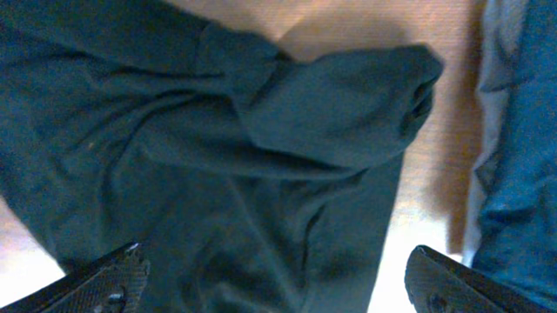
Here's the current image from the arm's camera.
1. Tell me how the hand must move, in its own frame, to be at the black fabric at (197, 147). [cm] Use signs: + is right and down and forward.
-7.9, 3.9, 18.8
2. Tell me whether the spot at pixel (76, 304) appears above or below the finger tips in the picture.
below
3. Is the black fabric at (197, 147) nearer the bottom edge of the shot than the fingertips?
no
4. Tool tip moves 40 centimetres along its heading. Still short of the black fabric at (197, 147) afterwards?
no
